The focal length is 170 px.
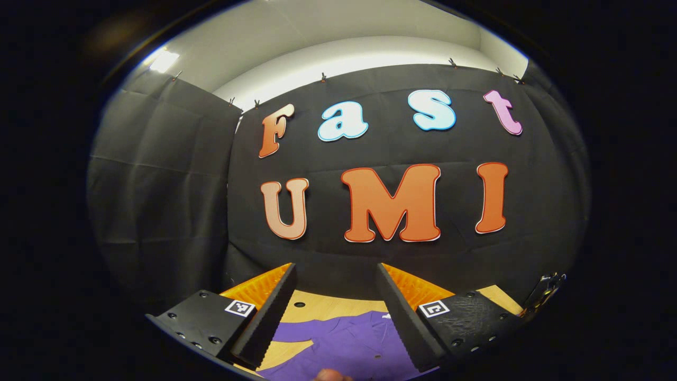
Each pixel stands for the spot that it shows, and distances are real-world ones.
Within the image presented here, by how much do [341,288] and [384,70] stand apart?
136.6cm

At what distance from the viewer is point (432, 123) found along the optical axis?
1.937ft

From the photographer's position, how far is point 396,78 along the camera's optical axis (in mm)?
663

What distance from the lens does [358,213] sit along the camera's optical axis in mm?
681

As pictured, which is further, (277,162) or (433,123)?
(277,162)

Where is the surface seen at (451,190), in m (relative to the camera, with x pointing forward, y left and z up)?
(0.551, -0.437, 0.015)

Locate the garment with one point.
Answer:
[349,344]

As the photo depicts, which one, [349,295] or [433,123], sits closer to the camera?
[433,123]

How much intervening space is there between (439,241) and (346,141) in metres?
0.636

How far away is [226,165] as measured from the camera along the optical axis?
103.0cm

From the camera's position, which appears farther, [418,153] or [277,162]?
[277,162]

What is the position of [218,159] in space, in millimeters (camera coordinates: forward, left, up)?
(963, 856, 279)

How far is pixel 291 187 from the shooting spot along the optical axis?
825 millimetres

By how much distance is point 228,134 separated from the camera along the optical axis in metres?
1.053

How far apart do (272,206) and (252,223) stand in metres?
0.214

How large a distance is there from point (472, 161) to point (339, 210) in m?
0.627

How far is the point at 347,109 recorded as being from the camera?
75.8 centimetres

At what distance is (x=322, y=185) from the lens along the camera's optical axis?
0.762m
